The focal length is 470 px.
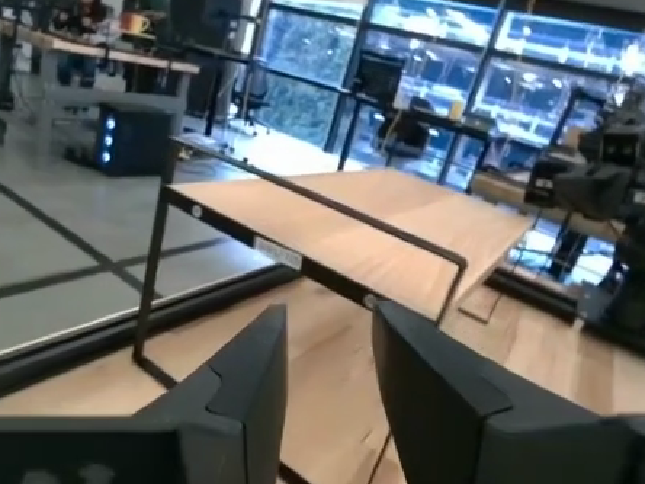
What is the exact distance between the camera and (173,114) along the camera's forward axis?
3.370 meters

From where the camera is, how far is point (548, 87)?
167.12 inches

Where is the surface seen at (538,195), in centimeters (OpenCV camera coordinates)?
(28.3, -6.1, 64.2)

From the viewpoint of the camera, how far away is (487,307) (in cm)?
68.6

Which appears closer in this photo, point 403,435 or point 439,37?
point 403,435

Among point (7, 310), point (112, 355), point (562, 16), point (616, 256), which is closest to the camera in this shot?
point (112, 355)

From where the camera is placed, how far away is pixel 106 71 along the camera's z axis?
11.154 feet

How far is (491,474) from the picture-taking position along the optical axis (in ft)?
0.192

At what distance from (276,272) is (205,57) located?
3.648 meters

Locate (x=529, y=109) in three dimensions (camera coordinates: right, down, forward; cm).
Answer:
(183.7, -118.1, 433.3)

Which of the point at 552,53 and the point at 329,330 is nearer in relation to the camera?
the point at 329,330

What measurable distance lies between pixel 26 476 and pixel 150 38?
382.3 cm

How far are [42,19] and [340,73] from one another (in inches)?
111.46

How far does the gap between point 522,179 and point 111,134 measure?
2.549 m

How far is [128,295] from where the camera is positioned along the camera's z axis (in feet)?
6.343

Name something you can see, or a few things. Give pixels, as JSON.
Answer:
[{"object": "shelf", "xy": [371, 210]}]

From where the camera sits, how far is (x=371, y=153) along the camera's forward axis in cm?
469.8

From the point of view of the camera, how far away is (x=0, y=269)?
1.835 metres
